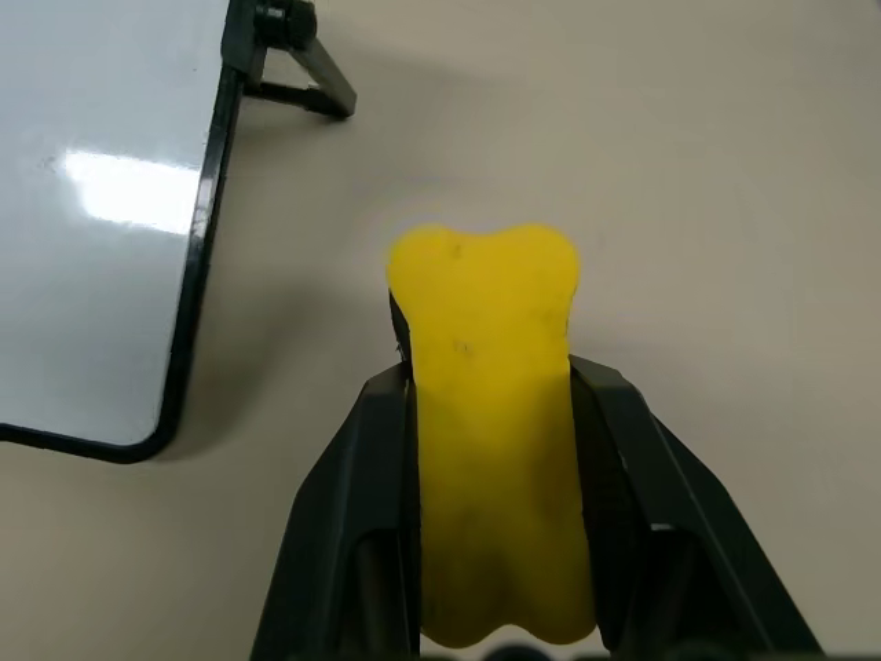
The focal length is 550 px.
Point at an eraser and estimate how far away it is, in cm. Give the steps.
Pixel: (493, 427)
Edges: (481, 235), (498, 627)
Size in pixels = √((498 - 481)² + (627 - 235)²) = 392 px
True size ≈ 6.1 cm
Distance = focal length × true size / size in pixels = 550 × 6.1 / 392 = 8.6 cm
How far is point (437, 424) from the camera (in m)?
0.081
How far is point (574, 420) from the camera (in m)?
0.083
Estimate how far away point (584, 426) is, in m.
0.079
